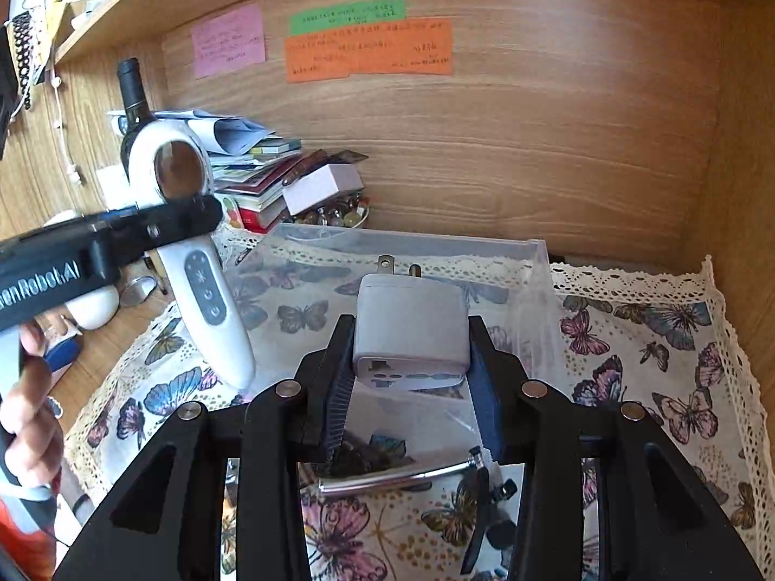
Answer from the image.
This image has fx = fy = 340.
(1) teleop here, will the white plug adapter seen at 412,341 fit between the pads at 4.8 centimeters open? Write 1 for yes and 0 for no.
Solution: 1
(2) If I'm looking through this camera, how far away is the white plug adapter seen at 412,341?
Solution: The white plug adapter seen at 412,341 sits about 9.3 centimeters away.
